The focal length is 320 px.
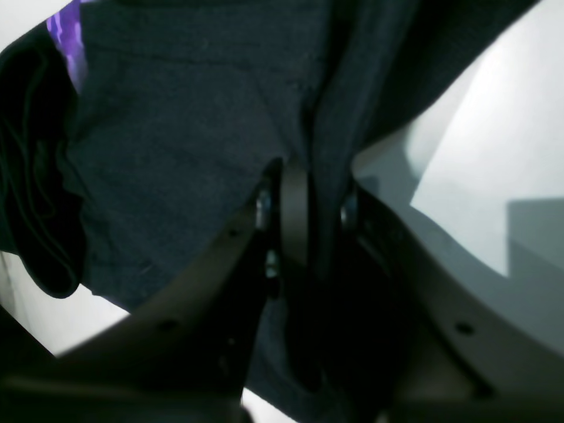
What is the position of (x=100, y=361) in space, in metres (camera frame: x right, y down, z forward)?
(-0.027, 0.023, 0.052)

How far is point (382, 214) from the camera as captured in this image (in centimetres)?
8.8

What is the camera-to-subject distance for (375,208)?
9.1cm

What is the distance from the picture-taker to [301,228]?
92mm

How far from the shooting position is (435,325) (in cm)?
5.5

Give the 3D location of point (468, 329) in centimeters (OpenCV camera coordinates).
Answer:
(3.3, 2.1, 5.3)

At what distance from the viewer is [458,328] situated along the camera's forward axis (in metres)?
0.05

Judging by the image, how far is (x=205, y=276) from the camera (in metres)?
0.07

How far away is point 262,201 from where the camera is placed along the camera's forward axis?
3.76 inches

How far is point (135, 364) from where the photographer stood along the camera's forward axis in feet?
0.17

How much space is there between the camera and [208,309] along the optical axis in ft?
0.21

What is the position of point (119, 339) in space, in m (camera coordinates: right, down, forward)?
(-0.027, 0.021, 0.056)
